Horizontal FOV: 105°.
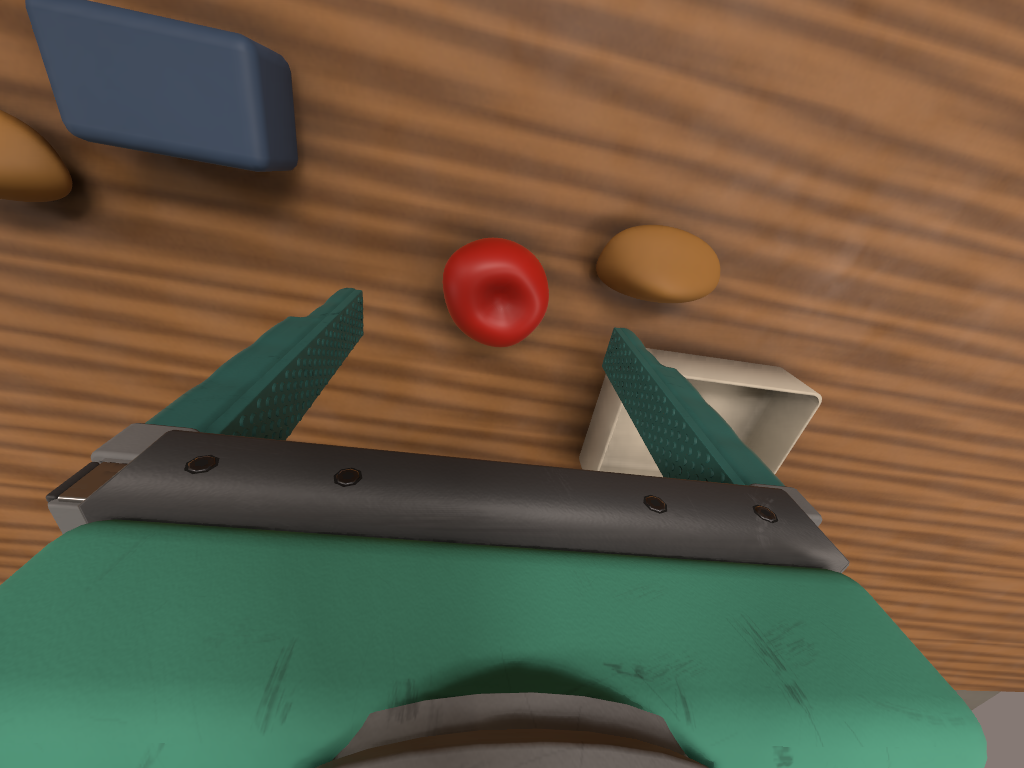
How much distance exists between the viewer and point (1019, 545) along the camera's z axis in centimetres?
49.4

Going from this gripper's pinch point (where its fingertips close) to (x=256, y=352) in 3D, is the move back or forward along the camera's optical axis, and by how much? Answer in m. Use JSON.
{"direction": "back", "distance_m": 0.084}

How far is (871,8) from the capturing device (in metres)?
0.230

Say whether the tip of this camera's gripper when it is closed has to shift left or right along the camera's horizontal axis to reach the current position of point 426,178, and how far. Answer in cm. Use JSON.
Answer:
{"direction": "left", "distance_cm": 4.6}

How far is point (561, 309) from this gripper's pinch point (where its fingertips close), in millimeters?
121

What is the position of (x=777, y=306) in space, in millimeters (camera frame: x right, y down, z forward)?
(217, -63, 319)

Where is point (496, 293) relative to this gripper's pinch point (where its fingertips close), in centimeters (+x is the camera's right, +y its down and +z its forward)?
(0.1, -3.1, 5.1)

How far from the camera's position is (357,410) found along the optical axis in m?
0.348

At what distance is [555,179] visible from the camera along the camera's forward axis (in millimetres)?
266

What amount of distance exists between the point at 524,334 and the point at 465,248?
0.221ft

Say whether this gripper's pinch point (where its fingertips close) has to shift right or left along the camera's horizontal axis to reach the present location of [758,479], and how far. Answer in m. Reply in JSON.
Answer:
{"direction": "right", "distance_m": 0.080}

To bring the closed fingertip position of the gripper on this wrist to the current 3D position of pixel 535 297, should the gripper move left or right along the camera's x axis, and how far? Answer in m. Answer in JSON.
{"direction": "right", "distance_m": 0.027}

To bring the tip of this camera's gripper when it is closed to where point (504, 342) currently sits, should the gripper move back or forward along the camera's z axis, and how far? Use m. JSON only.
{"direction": "forward", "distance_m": 0.065}

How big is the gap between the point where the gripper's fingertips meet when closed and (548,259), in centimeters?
11.4

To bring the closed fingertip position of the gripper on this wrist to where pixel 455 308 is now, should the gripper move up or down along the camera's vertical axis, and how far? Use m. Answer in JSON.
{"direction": "up", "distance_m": 0.021}

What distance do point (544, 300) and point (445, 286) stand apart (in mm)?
65

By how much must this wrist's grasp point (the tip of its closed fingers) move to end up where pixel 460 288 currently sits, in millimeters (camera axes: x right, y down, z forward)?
(-21, -32, 38)

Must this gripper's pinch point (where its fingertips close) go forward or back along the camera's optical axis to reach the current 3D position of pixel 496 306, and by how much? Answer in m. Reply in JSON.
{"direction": "forward", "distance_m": 0.056}

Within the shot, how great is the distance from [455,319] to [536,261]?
0.218 feet

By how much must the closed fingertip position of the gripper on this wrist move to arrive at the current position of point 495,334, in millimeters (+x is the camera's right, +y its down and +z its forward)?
(0, -5, 58)
